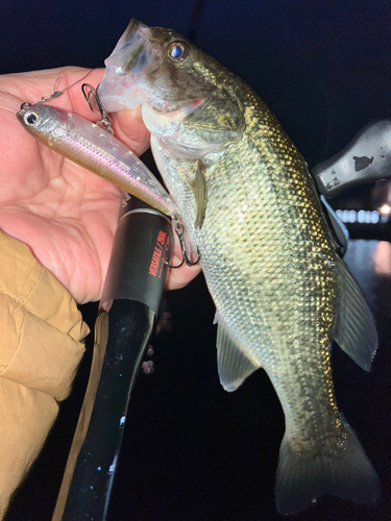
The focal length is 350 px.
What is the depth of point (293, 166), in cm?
16.8
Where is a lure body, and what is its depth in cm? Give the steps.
Position in the image: (96, 152)
Edge pixels: (23, 108), (175, 206)
Apparent span = √((175 - 23)² + (206 - 108)²) = 181 px
Real span ≈ 8.5 cm
Depth = focal length · real span / apparent span = 350 · 8.5 / 181 = 16.4 cm
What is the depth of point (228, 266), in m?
0.175
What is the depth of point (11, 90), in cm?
19.3
